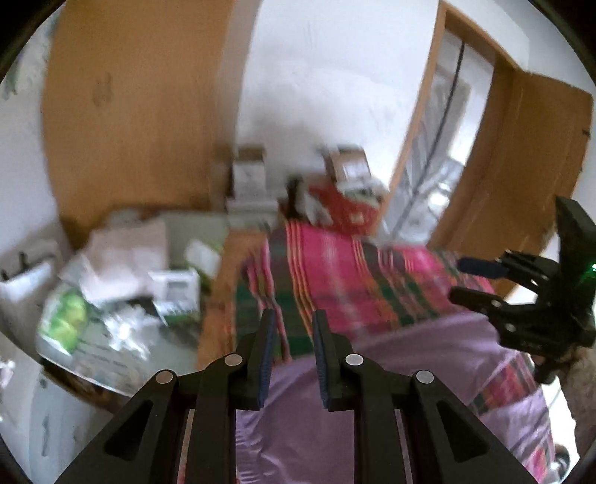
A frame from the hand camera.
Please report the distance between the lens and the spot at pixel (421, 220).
Around 74.3 inches.

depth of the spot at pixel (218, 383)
Around 2.5 inches.

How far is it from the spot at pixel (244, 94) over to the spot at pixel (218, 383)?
Around 48.8 inches.

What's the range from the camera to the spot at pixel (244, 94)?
Around 36.5 inches.

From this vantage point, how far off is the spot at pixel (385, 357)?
Around 11.5 inches.

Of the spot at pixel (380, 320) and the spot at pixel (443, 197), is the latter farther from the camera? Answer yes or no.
Yes.

